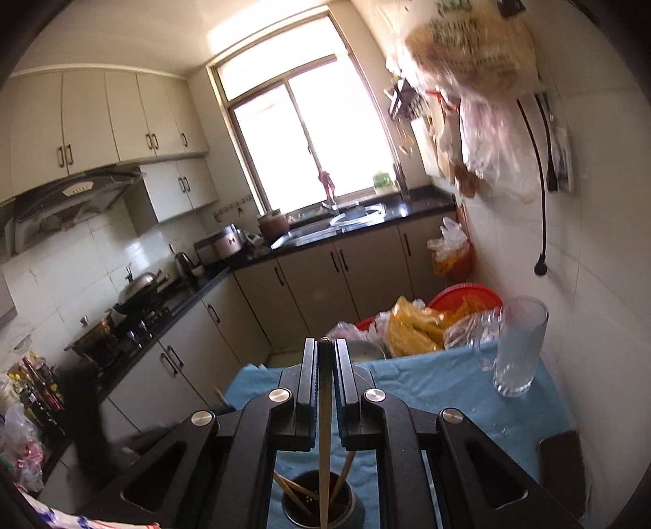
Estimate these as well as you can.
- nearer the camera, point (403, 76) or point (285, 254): point (403, 76)
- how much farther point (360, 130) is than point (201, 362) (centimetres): 41
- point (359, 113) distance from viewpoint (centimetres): 154
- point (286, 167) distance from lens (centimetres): 186
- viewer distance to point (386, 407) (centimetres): 7
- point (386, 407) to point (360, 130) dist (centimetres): 193
